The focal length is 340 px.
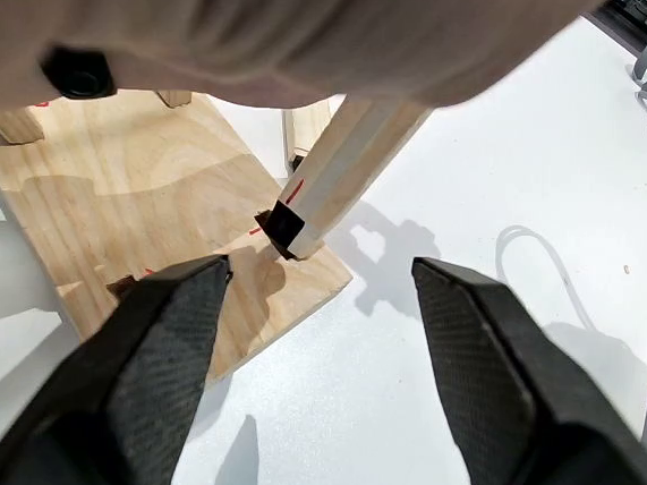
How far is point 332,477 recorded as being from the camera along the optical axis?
177 mm

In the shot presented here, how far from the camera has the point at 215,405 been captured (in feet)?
0.58

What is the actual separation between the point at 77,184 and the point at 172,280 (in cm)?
16.0

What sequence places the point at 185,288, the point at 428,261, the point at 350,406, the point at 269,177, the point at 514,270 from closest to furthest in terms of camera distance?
the point at 185,288
the point at 428,261
the point at 350,406
the point at 269,177
the point at 514,270

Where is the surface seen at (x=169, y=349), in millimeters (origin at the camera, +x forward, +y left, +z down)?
(66, 30, 21)

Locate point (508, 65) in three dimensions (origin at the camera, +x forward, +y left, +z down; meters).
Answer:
(0.100, -0.052, -0.050)

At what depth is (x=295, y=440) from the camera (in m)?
0.18

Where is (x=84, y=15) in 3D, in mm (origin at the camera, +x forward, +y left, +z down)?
(69, 47, -45)

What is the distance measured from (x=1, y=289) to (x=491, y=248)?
0.34m

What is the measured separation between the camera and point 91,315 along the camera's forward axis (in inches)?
6.28

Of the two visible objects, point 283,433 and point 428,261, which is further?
point 283,433

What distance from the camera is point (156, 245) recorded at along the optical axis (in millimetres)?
187

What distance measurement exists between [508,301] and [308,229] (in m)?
0.12

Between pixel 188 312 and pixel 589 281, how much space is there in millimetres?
369

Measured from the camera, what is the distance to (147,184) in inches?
8.03

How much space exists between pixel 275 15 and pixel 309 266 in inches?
5.62

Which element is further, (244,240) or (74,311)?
(244,240)

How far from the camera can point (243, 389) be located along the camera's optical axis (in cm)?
18.6

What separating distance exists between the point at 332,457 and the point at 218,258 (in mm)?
146

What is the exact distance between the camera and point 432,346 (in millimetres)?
89

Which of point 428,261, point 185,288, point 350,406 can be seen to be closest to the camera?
point 185,288

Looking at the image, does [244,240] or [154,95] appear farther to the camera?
[154,95]

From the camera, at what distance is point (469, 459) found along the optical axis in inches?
2.66
